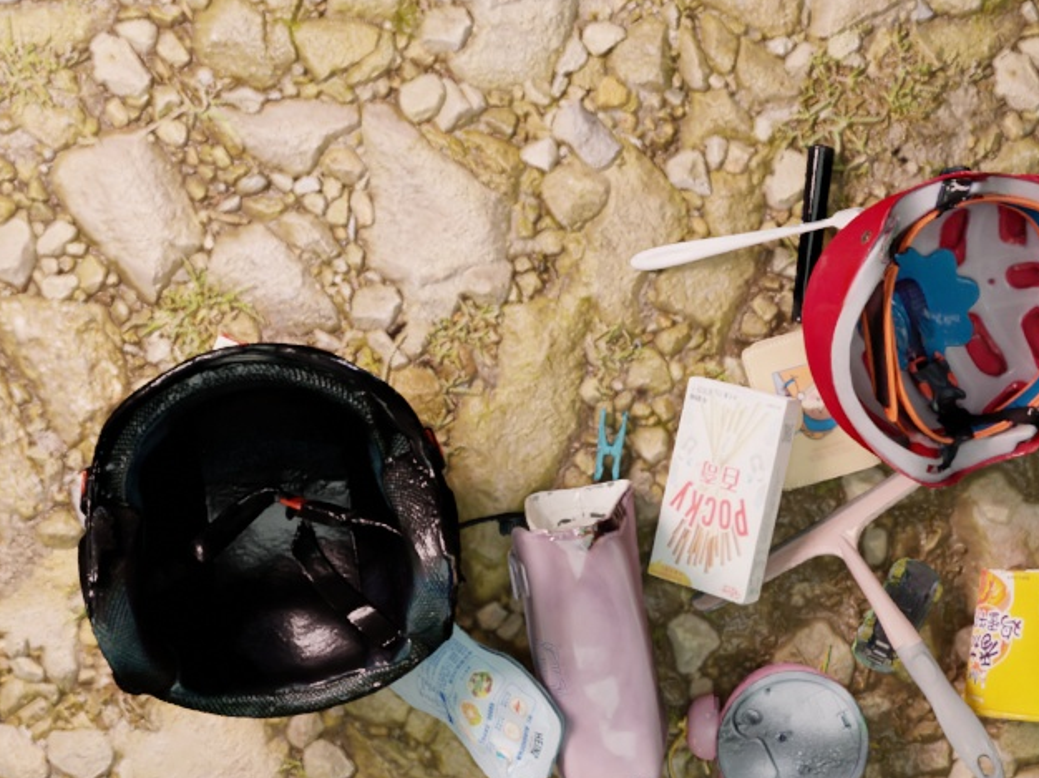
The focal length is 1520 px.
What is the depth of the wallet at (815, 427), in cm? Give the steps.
Edge pixels: (781, 334), (833, 478)
Actual size across the line of sight ≈ 11.7 cm
Apparent size = √((833 - 781)² + (478 - 334)²) = 153 px
Depth = focal length · actual size / apparent size = 1520 · 11.7 / 153 = 116.2 cm
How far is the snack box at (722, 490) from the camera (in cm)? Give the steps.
Edge pixels: (745, 386), (701, 593)
Actual size across the line of sight ≈ 15.9 cm
Apparent size = √((745 - 701)² + (593 - 386)²) = 212 px
Depth = focal length · actual size / apparent size = 1520 · 15.9 / 212 = 114.0 cm
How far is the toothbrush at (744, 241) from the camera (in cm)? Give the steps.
Edge pixels: (630, 262), (861, 213)
Actual size across the line of sight ≈ 17.5 cm
Apparent size = √((861 - 630)² + (262 - 213)²) = 236 px
Depth = focal length · actual size / apparent size = 1520 · 17.5 / 236 = 112.7 cm
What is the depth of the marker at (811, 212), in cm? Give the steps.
Edge pixels: (817, 142), (797, 319)
Actual size across the line of sight ≈ 13.3 cm
Apparent size = √((817 - 797)² + (319 - 142)²) = 178 px
Depth = focal length · actual size / apparent size = 1520 · 13.3 / 178 = 113.6 cm
